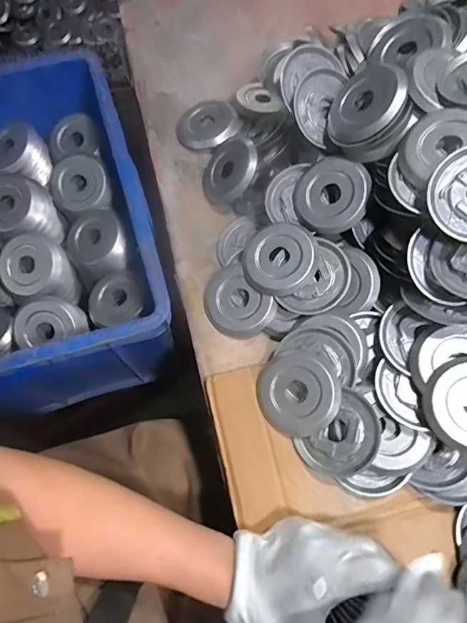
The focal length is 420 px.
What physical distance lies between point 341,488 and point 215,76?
59.6cm

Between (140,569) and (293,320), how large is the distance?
0.894 feet

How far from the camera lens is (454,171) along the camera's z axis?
0.376 meters

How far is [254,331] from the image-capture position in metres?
0.465

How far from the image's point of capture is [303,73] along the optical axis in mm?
466

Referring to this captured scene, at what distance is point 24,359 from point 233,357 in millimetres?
215

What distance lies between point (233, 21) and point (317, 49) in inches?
10.07

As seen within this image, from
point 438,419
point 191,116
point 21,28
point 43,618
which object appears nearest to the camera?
point 43,618

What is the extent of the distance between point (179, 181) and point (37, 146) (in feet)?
0.712

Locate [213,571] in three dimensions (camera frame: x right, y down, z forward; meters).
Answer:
(-0.016, 0.214, 0.342)

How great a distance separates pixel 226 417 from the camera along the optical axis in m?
0.430

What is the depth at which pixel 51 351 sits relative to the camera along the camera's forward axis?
42.1 centimetres

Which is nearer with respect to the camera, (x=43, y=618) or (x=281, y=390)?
(x=43, y=618)

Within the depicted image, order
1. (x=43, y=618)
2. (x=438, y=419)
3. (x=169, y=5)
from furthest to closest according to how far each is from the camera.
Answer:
1. (x=169, y=5)
2. (x=438, y=419)
3. (x=43, y=618)

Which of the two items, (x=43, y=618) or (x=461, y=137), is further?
(x=461, y=137)

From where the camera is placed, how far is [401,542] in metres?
0.394

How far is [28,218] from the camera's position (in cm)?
54.5

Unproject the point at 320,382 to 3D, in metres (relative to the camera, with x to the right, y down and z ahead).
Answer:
(0.087, 0.071, 0.416)

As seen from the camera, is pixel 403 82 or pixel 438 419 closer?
pixel 438 419

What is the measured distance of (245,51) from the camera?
0.642 m

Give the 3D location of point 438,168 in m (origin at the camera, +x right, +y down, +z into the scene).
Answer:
(0.187, -0.131, 0.380)

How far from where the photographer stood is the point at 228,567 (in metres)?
0.349

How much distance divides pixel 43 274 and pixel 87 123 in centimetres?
25.1
